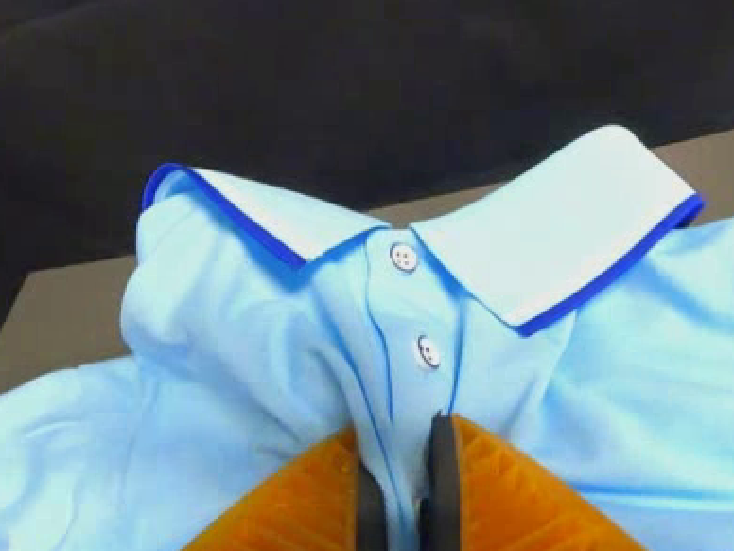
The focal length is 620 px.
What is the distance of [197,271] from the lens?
0.587 ft

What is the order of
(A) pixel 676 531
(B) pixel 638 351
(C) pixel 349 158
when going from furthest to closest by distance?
(C) pixel 349 158, (B) pixel 638 351, (A) pixel 676 531

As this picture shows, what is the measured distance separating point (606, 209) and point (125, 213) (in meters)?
0.634

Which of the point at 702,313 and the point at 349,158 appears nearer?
the point at 702,313

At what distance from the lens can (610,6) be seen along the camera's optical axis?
0.590m

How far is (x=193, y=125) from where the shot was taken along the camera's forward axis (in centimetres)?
63.1

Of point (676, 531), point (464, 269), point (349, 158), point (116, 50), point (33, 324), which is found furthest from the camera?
point (349, 158)

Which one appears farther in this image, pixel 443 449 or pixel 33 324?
pixel 33 324

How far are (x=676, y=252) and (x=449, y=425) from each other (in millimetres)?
95

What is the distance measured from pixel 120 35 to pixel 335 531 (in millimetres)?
596

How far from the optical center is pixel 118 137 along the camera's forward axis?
0.627 meters

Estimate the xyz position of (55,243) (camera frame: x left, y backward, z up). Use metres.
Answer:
(0.394, -0.718, 0.033)

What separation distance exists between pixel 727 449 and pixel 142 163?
656mm

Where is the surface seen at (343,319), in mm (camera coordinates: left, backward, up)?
(6, -164, -13)

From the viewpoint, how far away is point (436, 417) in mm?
147

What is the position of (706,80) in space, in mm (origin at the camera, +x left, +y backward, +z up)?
(-439, -676, 275)

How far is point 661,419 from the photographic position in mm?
139

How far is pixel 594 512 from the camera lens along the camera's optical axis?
0.102m

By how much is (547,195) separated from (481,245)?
0.100 ft

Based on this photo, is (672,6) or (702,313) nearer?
(702,313)

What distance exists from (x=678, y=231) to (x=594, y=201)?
3.0cm

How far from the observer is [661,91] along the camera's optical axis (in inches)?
26.75

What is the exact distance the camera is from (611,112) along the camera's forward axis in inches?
27.28
